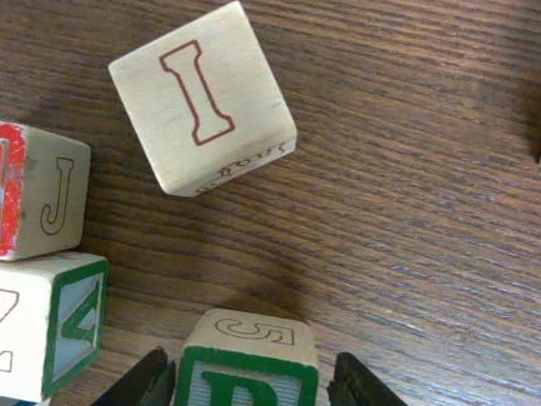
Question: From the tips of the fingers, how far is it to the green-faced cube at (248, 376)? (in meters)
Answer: 0.011 m

